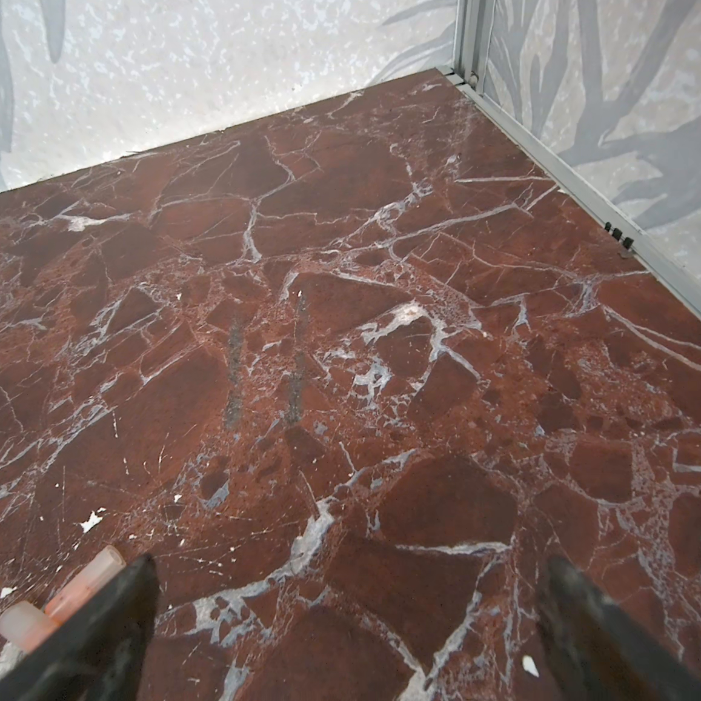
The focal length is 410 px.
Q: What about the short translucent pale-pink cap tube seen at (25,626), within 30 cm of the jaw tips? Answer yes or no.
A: yes
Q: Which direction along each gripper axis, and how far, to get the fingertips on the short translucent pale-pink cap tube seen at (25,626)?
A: left 15.8 cm, down 12.5 cm and forward 6.3 cm
